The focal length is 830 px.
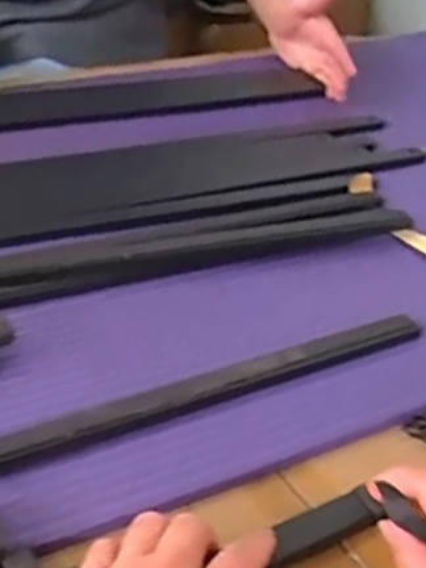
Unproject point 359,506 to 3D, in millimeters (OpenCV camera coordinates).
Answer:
(78, 119, 436)

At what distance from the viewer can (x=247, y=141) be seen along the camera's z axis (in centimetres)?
83.9

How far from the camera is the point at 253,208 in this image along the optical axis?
0.764m

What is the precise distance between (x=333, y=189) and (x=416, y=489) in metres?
0.429

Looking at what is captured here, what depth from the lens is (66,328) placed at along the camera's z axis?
55.4 cm

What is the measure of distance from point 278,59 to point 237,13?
0.341m

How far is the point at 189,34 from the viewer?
144.9 centimetres

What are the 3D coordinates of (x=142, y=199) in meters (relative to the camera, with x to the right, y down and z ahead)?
(-0.062, -0.075, 0.753)

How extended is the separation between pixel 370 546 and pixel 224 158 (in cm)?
46.9

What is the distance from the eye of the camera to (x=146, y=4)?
122.3 cm

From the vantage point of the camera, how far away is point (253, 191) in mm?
790

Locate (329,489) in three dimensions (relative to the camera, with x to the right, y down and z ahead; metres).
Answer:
(0.065, 0.115, 0.457)

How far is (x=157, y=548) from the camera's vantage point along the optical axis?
35.6cm

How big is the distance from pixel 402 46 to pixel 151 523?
0.790 metres

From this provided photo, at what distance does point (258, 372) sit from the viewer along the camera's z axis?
522mm

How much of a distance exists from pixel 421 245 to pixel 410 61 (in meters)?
0.390

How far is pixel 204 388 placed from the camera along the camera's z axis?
49.9cm
